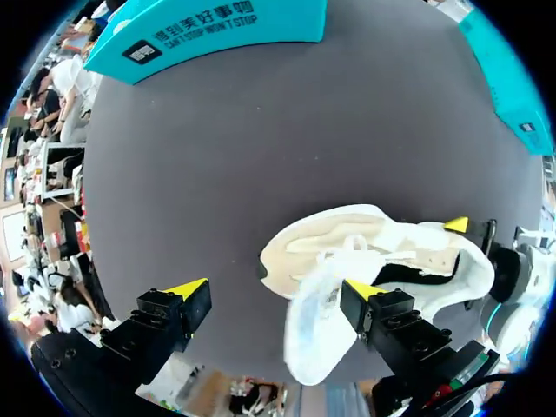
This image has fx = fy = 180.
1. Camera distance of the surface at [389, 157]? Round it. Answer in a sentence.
Seen from the camera, the surface at [389, 157] lies at a depth of 19 cm.
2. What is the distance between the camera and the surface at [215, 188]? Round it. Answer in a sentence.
Along the camera's viewing axis, the surface at [215, 188] is 23 cm out.
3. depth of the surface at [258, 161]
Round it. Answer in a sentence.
Looking through the camera, the surface at [258, 161] is about 21 cm away.
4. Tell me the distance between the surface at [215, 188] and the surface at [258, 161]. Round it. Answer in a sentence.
distance from the surface at [215, 188] to the surface at [258, 161] is roughly 7 cm
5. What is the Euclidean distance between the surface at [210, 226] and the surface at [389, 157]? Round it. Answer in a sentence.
The real-world distance between the surface at [210, 226] and the surface at [389, 157] is approximately 25 cm.
